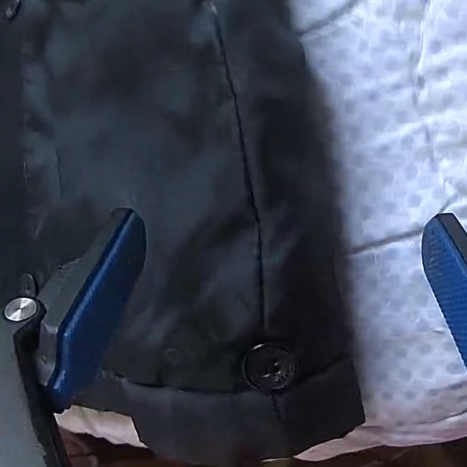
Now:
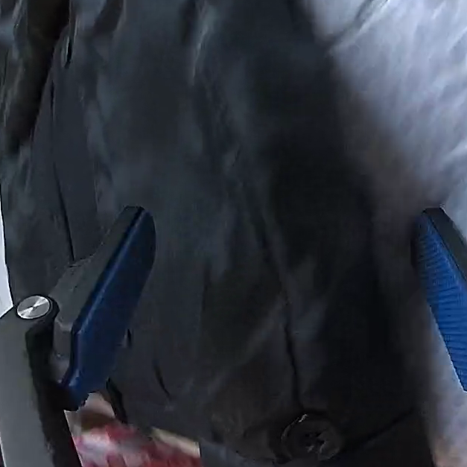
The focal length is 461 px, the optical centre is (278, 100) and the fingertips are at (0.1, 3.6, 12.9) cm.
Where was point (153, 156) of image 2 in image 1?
[116, 109]
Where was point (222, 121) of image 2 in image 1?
[227, 79]
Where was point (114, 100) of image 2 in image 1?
[74, 58]
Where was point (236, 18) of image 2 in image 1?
[245, 0]
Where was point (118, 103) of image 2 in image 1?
[80, 60]
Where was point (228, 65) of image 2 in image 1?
[233, 35]
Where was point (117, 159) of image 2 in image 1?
[64, 112]
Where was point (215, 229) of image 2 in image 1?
[191, 175]
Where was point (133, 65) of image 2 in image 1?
[115, 26]
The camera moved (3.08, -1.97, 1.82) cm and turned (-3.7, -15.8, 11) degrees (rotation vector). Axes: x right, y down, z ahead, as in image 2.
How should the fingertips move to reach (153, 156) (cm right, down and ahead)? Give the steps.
In image 1: (116, 109)
Lens distortion: small
Without the rotation = (116, 109) rotated by (3.7, 15.8, -11) degrees = (250, 97)
Shift in x = 250 - 153 = 97 px
Pixels from centre = 250 - 278 = -28 px
Depth = (focal length · move right - pixels from centre · move ahead) / shift = (461 · 3.08 - (-28) · 1.82) / 97 = (1419.88 - (-50.96)) / 97 = 1470.84 / 97 = 15.2 cm
Right of the camera = (x - centre x) · depth / focal length = (153 - 278) · 15.2 / 461 = -4.1 cm
Down from the camera = (y - centre y) · depth / focal length = (156 - 100) · 15.2 / 461 = 1.8 cm
From the fingertips = (right, down, depth) - fingertips = (-4.1, 1.8, 15.2) - (0.1, 3.6, 12.9) = (-4.2, -1.8, 2.3) cm
Would the fingertips close on that exact spot? no
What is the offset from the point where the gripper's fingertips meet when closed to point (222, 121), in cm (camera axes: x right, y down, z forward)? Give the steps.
In image 1: (227, 79)
Lens distortion: small
Without the rotation = (227, 79) rotated by (3.7, 15.8, -11) degrees = (348, 47)
Shift in x = 348 - 222 = 126 px
Pixels from centre = 348 - 278 = 70 px
Depth = (focal length · move right - pixels from centre · move ahead) / shift = (461 · 3.08 - 70 · 1.82) / 126 = (1419.88 - 127.4) / 126 = 1292.48 / 126 = 10.3 cm
Right of the camera = (x - centre x) · depth / focal length = (222 - 278) · 10.3 / 461 = -1.3 cm
Down from the camera = (y - centre y) · depth / focal length = (121 - 100) · 10.3 / 461 = 0.5 cm
From the fingertips = (right, down, depth) - fingertips = (-1.3, 0.5, 10.3) - (0.1, 3.6, 12.9) = (-1.4, -3.1, -2.6) cm
Would the fingertips close on that exact spot? no
